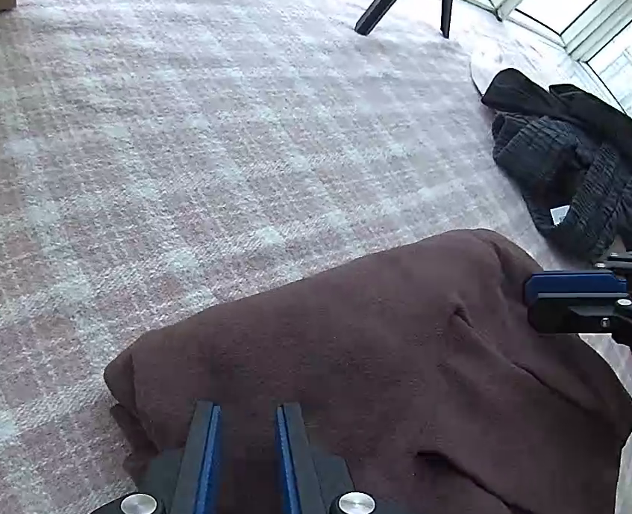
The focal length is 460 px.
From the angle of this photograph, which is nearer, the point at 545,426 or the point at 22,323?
the point at 22,323

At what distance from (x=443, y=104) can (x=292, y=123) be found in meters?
0.203

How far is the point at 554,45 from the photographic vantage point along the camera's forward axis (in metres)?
1.203

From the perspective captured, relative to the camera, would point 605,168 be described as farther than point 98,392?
Yes

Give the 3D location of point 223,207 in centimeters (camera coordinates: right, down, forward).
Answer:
(-4.3, -2.4, 21.3)

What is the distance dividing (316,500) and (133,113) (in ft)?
0.669

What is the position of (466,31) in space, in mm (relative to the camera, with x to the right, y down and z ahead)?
(243, -350, 625)

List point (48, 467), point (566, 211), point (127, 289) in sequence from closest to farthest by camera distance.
point (48, 467) < point (127, 289) < point (566, 211)

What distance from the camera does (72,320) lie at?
0.149 m

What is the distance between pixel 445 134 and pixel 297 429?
33.3 centimetres

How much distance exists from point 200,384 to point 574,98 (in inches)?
19.63

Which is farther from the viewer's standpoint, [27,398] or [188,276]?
[188,276]

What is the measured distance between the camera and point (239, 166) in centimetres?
23.2

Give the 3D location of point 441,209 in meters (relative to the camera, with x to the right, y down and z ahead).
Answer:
(0.088, -0.034, 0.312)

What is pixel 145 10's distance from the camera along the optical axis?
0.267 m

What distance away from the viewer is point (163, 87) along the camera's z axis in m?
0.235

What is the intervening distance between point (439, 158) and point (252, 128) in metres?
0.165

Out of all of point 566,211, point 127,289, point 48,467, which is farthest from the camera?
point 566,211

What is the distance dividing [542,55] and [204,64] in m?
0.981

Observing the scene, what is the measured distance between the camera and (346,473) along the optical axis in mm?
89

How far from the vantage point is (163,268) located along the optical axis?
7.11 inches

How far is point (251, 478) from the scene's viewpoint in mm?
122

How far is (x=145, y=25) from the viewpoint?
0.848 ft
